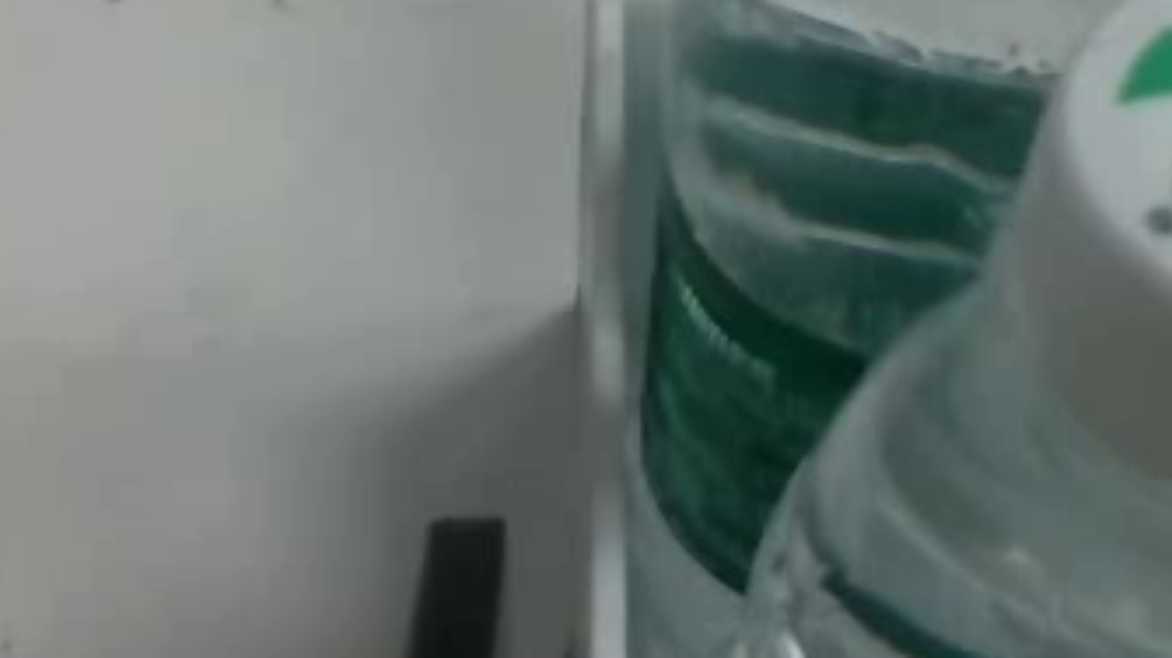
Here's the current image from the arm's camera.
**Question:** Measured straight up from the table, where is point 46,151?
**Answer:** 0.0 cm

